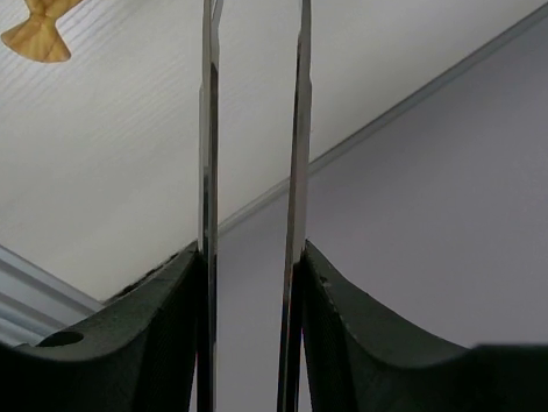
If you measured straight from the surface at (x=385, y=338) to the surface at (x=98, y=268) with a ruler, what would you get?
It's about 36.2 cm.
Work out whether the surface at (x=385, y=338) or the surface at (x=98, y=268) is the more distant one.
That would be the surface at (x=98, y=268).
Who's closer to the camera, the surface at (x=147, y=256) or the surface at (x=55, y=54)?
The surface at (x=55, y=54) is the nearer one.
